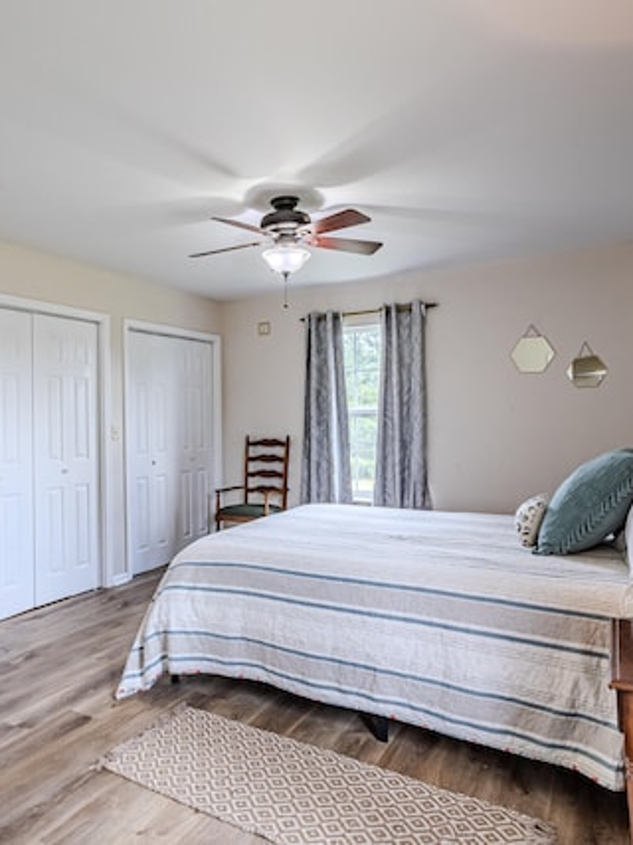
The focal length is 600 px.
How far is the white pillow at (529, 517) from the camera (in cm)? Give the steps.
Edges: (541, 493), (524, 547)
Actual size ≈ 24.3 cm
Size in pixels = √((541 − 524)² + (547 − 493)²) = 57 px
Depth = focal length × actual size / size in pixels = 600 × 24.3 / 57 = 255.8 cm
